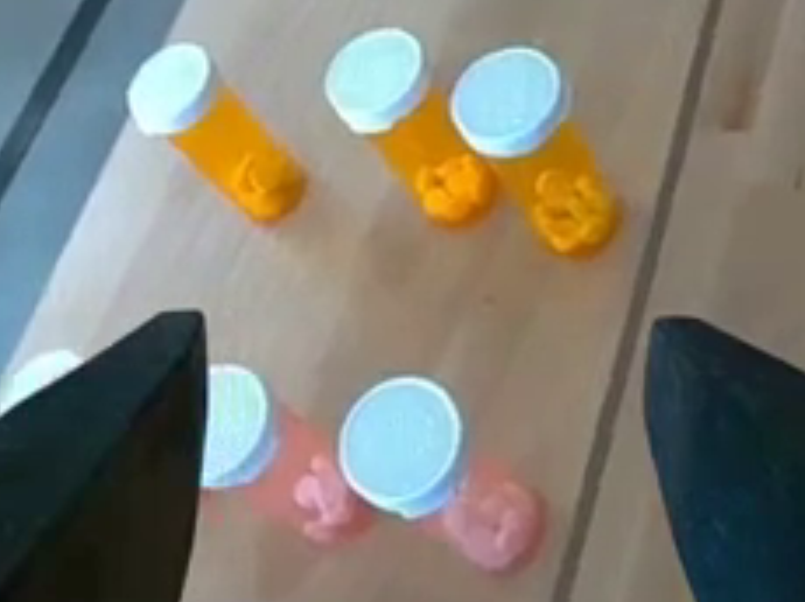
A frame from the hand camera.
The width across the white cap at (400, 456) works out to 25 millimetres.
